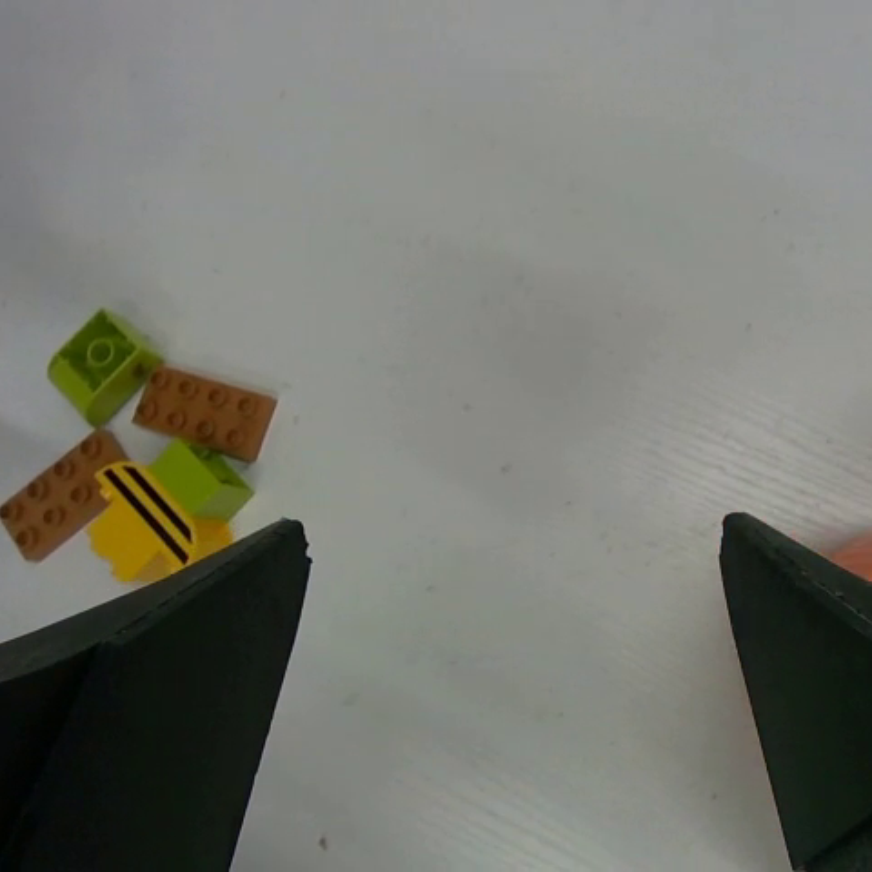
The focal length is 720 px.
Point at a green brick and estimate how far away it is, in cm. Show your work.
Location: (104, 364)
Edge pixels: (70, 399), (137, 332)
Size in pixels = √((137 − 70)² + (399 − 332)²) = 95 px
Real size ≈ 4.5 cm
Distance = focal length × real size ÷ size in pixels = 720 × 4.5 ÷ 95 = 34.1 cm
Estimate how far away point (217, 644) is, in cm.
10.8
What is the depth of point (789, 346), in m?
0.33
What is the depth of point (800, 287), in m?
0.33
